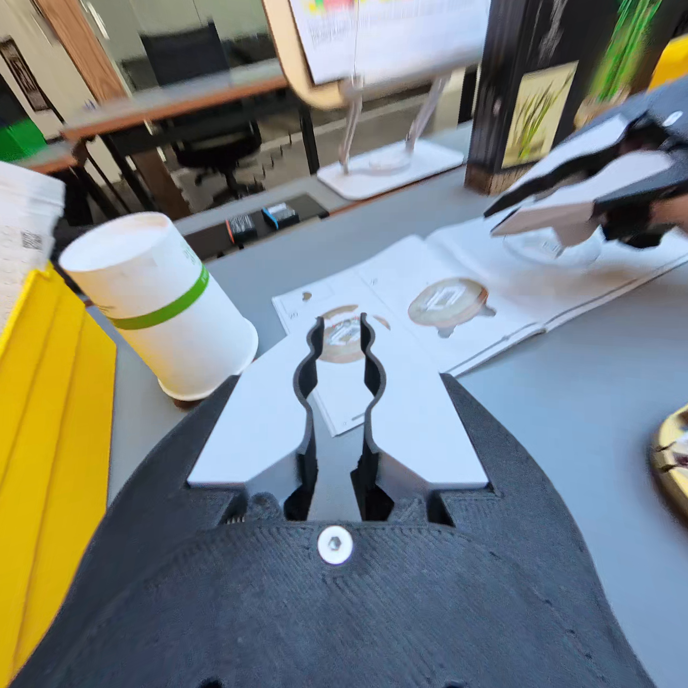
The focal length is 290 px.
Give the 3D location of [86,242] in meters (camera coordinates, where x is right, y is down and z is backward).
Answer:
(-0.153, -0.060, -0.171)

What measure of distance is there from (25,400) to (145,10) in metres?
4.093

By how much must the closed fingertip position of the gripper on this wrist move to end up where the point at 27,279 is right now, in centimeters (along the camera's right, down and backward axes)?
(-22.4, -3.1, -5.2)

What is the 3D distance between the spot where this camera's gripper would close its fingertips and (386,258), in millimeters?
195

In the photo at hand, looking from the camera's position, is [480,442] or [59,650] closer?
[59,650]

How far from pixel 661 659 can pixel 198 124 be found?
1781mm

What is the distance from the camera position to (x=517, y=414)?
0.647ft

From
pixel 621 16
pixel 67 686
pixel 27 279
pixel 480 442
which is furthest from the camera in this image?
pixel 621 16

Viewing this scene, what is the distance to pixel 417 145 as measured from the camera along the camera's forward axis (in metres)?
0.563

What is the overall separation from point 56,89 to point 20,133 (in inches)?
105.43

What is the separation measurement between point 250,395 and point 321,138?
13.635 feet

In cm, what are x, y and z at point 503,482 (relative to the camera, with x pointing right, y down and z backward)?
(3.5, 3.0, -6.4)

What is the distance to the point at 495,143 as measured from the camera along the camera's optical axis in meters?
0.361

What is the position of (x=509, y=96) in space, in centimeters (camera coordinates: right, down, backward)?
(18.5, -27.5, -32.2)

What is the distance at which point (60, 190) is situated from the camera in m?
0.220

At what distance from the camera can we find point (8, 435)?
0.461ft

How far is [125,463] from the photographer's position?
21.3cm

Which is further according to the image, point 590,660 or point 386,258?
point 386,258

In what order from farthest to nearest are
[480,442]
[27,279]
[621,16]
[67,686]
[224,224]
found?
1. [224,224]
2. [621,16]
3. [27,279]
4. [480,442]
5. [67,686]

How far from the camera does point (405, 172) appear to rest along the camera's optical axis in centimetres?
48.8

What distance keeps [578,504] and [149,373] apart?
0.337 meters

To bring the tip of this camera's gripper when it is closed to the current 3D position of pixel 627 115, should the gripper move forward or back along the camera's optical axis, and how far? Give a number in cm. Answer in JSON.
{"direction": "forward", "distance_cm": 5.7}

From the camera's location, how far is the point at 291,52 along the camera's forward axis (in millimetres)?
321

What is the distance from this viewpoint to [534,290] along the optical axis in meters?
0.270

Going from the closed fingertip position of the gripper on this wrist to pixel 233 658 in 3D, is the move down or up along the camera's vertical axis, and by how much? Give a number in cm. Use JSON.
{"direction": "down", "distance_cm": 5.7}

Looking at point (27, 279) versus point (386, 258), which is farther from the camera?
point (386, 258)

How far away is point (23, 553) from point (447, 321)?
0.938 feet
